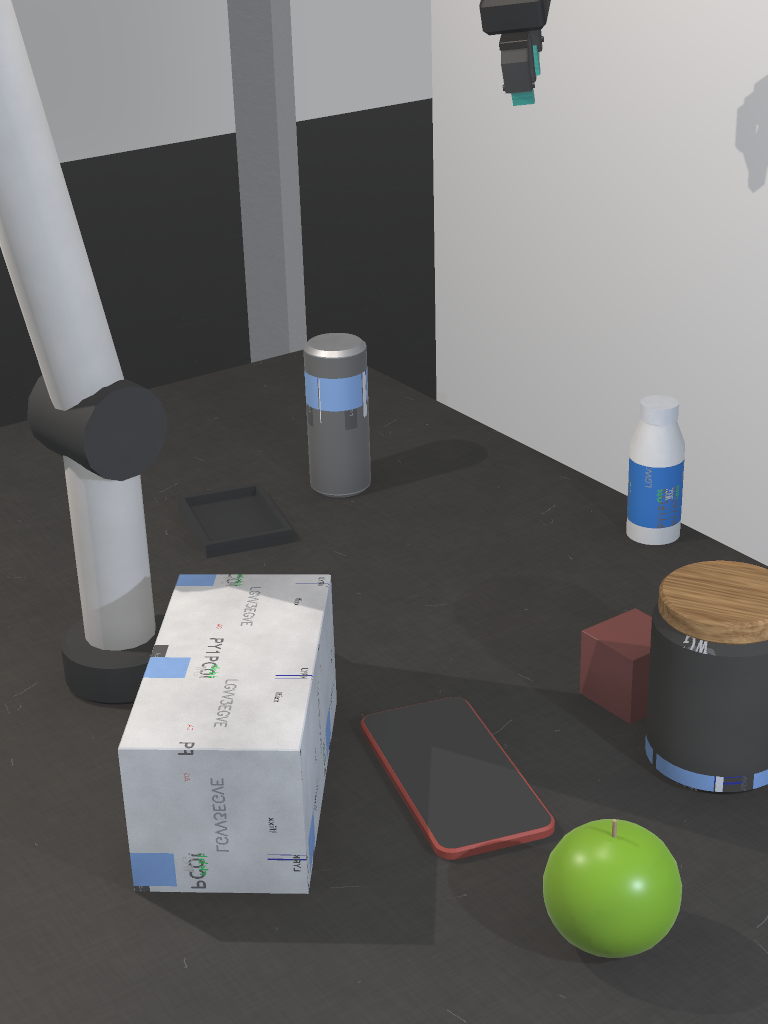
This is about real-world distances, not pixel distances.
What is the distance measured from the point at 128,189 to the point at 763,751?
465.3 centimetres

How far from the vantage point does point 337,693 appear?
1129 mm

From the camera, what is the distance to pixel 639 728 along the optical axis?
3.546 ft

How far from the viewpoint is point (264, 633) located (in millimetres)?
1008

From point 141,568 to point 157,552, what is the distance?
22.2cm

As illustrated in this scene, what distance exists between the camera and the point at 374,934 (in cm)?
90.5

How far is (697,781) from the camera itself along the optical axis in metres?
1.006

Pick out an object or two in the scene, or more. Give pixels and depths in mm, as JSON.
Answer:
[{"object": "box", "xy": [232, 737], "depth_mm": 906}, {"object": "bottle", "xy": [656, 473], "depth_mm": 1289}]

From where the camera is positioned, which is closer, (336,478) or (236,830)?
(236,830)

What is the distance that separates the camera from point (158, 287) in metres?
4.424

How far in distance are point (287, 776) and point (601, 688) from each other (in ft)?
0.925

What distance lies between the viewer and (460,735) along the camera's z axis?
1.064 metres

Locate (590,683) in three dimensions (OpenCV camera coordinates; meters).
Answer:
(0.140, 0.116, 1.108)

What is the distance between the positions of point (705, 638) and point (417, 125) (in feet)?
17.518

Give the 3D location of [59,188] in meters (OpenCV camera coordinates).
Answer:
(-0.193, -0.193, 0.976)

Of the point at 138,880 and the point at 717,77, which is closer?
the point at 138,880

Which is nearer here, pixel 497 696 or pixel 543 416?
pixel 497 696

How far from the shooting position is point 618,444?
1641 millimetres
